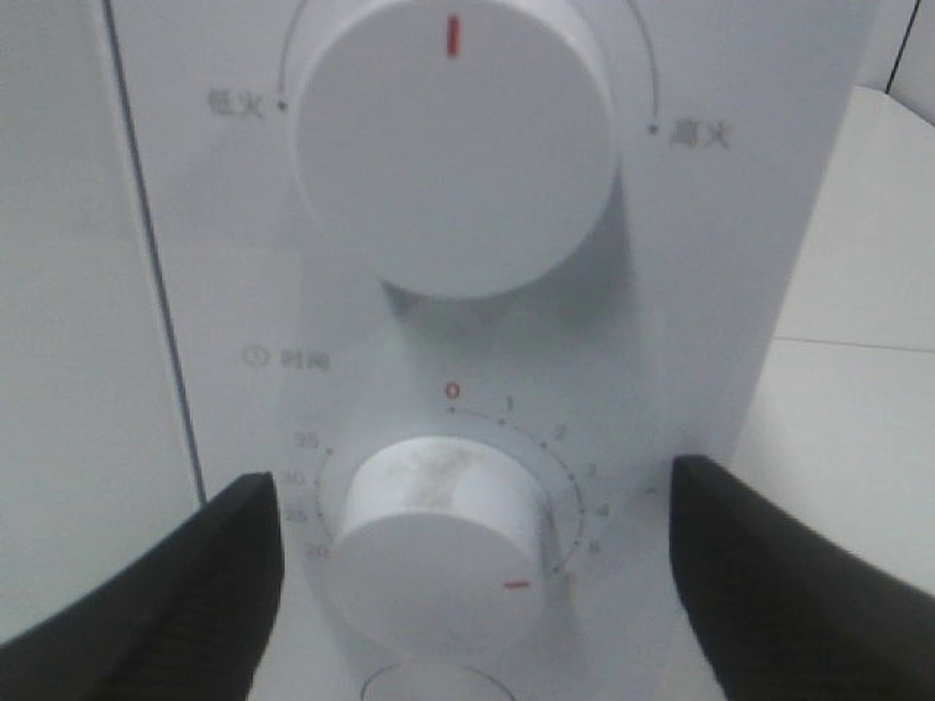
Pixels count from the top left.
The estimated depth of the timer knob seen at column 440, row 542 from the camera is 114 millimetres.
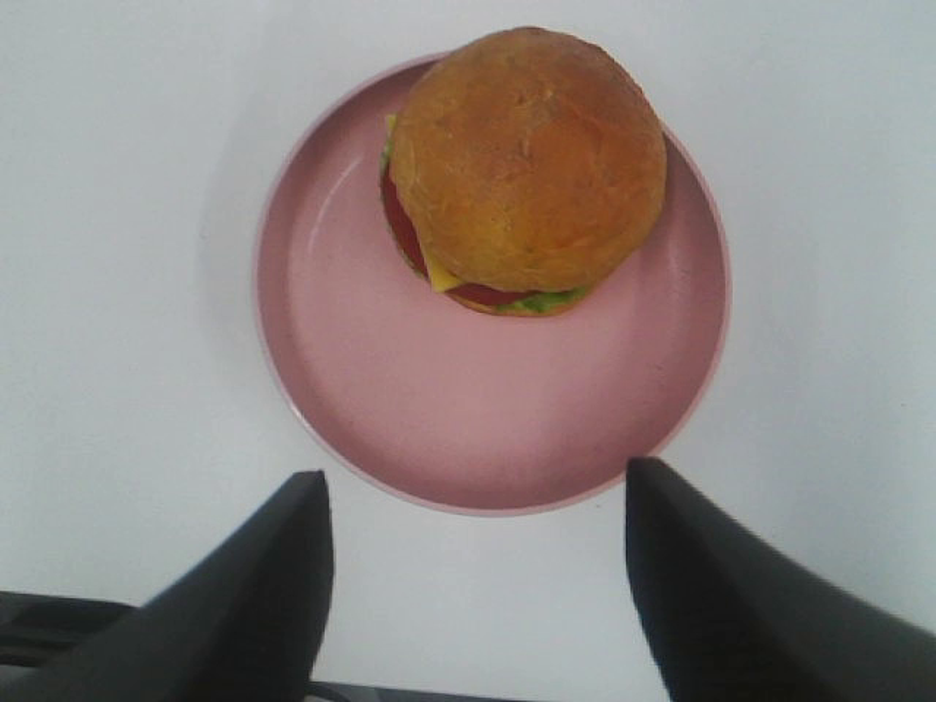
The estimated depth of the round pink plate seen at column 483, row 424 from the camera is 334 millimetres.
